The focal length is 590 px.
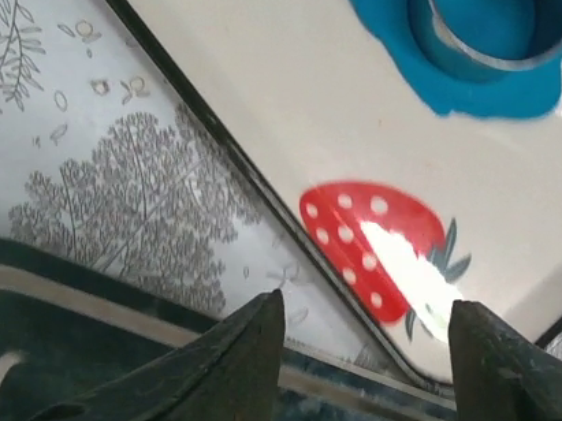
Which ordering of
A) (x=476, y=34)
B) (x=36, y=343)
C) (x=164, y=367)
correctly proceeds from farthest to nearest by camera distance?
(x=476, y=34)
(x=36, y=343)
(x=164, y=367)

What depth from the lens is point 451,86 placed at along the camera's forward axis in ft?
0.875

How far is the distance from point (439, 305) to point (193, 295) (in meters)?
0.111

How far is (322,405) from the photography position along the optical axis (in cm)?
26.2

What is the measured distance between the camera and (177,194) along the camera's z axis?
0.836ft

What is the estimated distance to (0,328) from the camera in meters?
0.243

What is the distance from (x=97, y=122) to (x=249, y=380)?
0.168 m

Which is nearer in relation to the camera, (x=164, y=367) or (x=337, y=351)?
(x=164, y=367)

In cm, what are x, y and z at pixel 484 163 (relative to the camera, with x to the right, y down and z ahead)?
(9.7, -2.3, 26.9)

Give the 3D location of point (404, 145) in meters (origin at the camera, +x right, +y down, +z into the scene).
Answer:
(0.056, -0.029, 0.265)

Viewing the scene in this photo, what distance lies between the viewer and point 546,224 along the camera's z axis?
27.3 cm

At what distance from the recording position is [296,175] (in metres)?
0.258

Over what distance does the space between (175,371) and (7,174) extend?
0.589 ft

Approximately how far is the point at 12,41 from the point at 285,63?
105mm

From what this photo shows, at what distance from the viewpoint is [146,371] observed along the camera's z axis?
0.321ft

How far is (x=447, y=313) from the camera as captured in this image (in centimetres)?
26.6

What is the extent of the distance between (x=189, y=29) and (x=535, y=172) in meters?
0.171

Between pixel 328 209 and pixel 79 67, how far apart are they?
11.5 cm

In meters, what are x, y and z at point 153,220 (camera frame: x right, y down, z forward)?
(-0.051, 0.005, 0.254)

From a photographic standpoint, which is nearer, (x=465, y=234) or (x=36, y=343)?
(x=36, y=343)

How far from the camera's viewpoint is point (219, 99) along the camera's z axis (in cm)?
25.4

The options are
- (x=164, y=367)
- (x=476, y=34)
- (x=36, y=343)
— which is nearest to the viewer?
(x=164, y=367)
